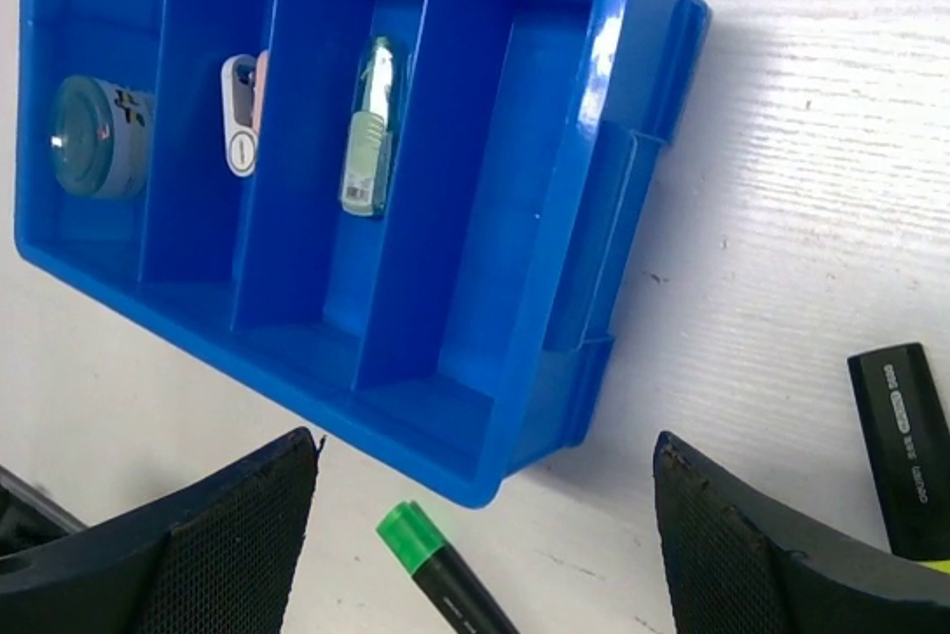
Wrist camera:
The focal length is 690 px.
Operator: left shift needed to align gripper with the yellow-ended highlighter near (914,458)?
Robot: no
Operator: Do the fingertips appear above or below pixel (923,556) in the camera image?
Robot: above
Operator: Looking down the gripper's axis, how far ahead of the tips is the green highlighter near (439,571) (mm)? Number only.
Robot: 57
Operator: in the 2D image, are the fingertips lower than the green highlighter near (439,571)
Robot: no
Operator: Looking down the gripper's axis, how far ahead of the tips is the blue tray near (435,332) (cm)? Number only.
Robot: 14.2
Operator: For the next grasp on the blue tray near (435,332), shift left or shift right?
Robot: left
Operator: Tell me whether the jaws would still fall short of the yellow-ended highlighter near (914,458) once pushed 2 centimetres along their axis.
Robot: yes
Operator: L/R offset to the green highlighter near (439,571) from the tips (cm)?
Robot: 3.1 left
